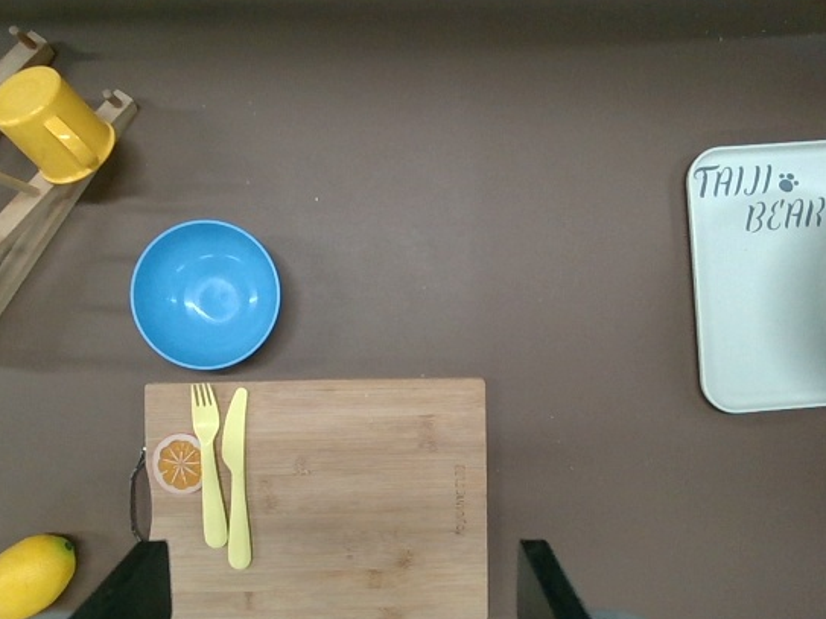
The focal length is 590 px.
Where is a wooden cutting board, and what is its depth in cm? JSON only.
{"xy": [346, 492], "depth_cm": 56.9}
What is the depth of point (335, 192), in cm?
58.6
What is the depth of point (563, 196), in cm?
58.9
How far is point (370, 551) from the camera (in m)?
0.569
